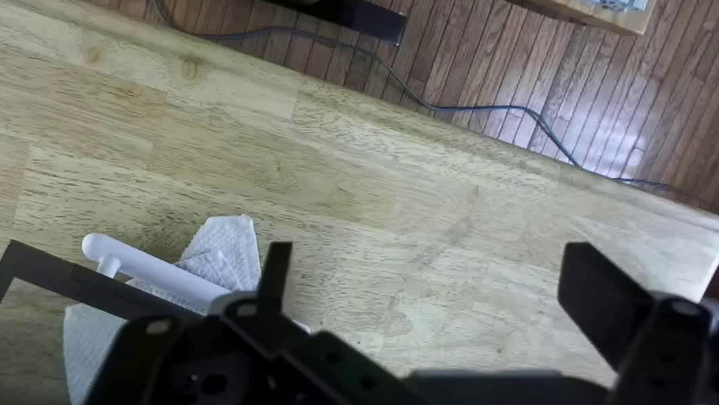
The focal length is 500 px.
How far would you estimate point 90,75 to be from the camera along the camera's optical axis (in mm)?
352

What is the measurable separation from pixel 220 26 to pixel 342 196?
91.0 centimetres

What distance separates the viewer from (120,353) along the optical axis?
9.7 centimetres

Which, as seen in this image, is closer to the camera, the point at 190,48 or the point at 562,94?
the point at 190,48

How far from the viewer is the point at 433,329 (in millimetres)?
515

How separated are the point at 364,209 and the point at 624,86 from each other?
1394 millimetres

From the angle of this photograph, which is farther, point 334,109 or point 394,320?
point 394,320

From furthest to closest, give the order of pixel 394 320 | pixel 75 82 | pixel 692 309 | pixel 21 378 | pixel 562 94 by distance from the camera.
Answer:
pixel 562 94
pixel 394 320
pixel 21 378
pixel 75 82
pixel 692 309

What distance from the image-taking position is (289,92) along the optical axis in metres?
0.402

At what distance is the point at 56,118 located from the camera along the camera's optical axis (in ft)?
1.156

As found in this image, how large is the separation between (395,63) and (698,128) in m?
1.063

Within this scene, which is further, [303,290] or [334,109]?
[303,290]

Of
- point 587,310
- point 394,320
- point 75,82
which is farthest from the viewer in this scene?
point 394,320

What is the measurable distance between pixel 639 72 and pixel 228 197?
1.531m

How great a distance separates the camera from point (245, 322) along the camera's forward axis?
110 millimetres

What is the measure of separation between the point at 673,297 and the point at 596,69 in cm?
156.6

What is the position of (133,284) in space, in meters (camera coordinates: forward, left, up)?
(0.390, 0.180, -0.065)

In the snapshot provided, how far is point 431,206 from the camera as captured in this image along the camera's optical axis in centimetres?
47.5

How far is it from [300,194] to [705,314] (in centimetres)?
33.9

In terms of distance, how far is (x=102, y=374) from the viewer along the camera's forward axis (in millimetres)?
92

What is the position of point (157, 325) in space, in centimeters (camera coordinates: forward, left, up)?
(10.5, 4.3, -2.6)

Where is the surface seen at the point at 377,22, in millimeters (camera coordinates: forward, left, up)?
(1291, -44, 465)

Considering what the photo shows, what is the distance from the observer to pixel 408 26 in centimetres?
130.9
